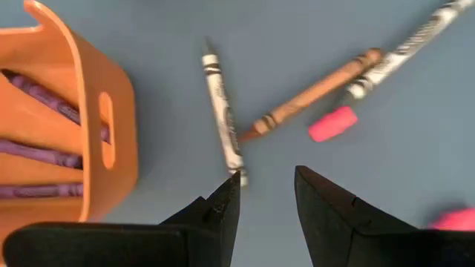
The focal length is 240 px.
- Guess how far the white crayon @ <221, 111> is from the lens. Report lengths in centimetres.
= 14.1
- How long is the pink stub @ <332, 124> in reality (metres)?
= 0.027
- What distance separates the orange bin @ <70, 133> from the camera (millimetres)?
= 151
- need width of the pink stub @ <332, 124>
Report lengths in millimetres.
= 14
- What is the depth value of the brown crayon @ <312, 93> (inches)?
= 5.3
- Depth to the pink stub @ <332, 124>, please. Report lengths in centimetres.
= 13.4
